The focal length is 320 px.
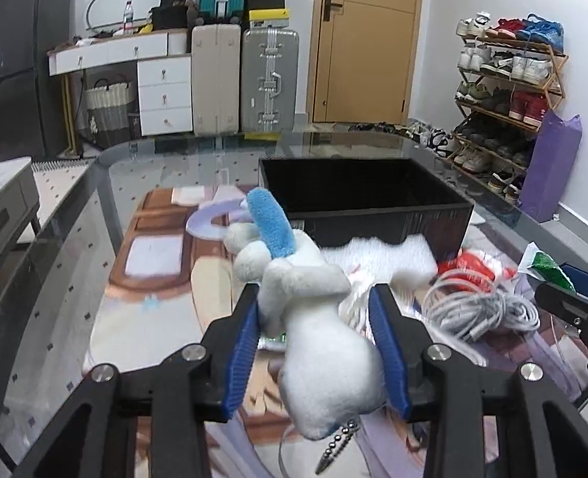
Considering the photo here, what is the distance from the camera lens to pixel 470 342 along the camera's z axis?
0.21 meters

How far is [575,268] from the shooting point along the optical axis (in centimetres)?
16.5

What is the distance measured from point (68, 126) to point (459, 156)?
268.8 cm

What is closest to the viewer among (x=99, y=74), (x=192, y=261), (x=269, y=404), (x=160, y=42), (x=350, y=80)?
(x=269, y=404)

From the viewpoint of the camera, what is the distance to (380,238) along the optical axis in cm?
23.4

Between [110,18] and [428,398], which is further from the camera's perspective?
[110,18]

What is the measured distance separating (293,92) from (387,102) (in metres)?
1.06

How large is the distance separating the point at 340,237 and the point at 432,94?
8.304ft

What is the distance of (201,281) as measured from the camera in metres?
0.26

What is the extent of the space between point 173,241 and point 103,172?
342 mm

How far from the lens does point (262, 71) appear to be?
169.6 cm

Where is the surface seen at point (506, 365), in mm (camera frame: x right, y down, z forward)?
(158, 101, 188)

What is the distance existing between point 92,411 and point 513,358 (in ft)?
0.86

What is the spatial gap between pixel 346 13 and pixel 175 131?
1.55 m

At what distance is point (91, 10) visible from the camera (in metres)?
1.45

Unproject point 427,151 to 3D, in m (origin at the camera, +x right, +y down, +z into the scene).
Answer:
(0.289, -0.187, 0.629)

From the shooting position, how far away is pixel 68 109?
5.472 ft

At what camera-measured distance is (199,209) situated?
14.36 inches

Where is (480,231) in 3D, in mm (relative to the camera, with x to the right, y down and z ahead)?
(235, -6, 351)

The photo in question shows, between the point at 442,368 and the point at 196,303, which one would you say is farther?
the point at 196,303

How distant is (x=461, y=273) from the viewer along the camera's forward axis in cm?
24.6

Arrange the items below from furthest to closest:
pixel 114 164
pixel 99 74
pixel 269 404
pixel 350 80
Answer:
pixel 350 80, pixel 99 74, pixel 114 164, pixel 269 404

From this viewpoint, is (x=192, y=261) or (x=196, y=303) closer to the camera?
(x=196, y=303)
